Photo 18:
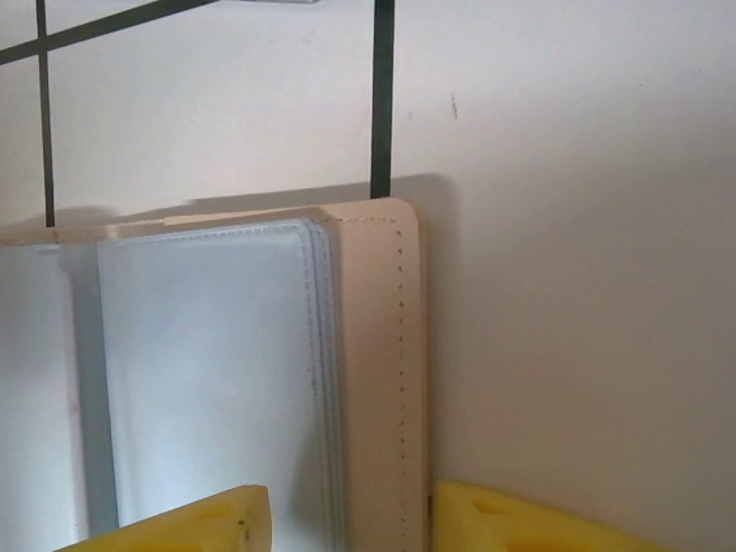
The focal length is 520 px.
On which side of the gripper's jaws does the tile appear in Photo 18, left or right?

Left.

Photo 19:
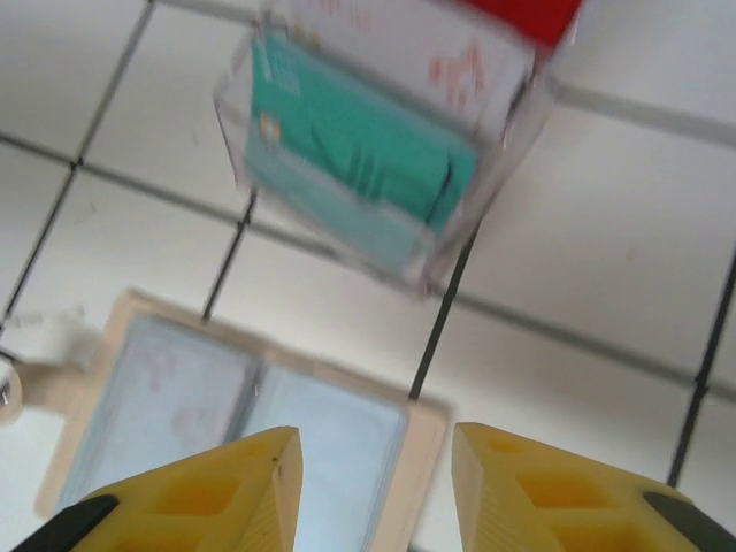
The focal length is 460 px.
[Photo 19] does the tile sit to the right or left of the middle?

Left.

